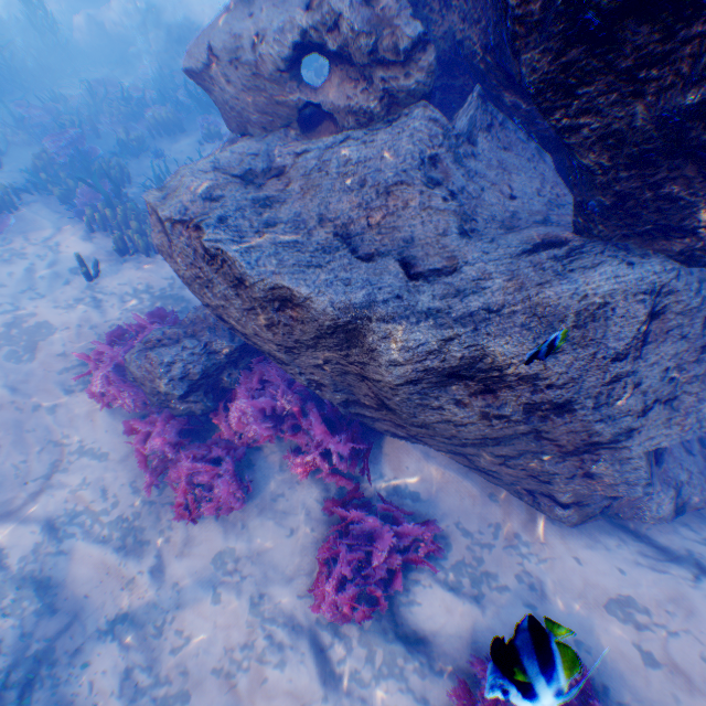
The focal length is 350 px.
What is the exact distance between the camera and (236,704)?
4445mm

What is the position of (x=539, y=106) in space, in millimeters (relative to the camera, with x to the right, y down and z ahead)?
(1480, -1952, 2795)

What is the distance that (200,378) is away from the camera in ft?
18.7

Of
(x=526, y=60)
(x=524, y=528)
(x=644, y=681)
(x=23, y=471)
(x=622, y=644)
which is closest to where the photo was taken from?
(x=526, y=60)

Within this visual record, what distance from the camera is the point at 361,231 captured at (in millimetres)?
4156

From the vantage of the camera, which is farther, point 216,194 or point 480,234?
point 216,194

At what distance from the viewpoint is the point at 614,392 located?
3783 millimetres

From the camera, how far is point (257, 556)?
5.30m

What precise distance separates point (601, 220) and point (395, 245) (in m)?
2.10

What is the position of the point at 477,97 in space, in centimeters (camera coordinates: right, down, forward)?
(165, -339, 468)

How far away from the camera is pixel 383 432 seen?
6094mm

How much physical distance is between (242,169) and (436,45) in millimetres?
3236

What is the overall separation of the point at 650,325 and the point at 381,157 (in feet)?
11.7

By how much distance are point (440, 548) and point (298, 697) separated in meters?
2.58

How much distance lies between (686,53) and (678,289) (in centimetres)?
232

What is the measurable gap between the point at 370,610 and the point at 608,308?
4.67 m

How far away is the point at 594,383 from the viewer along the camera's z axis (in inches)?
146

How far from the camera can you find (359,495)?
18.5 ft

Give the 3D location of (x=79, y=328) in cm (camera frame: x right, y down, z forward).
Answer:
(-571, -52, 739)

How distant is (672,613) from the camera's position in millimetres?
4262

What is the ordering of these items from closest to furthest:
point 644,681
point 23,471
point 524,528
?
point 644,681, point 524,528, point 23,471

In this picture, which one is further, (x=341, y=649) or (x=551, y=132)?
(x=341, y=649)
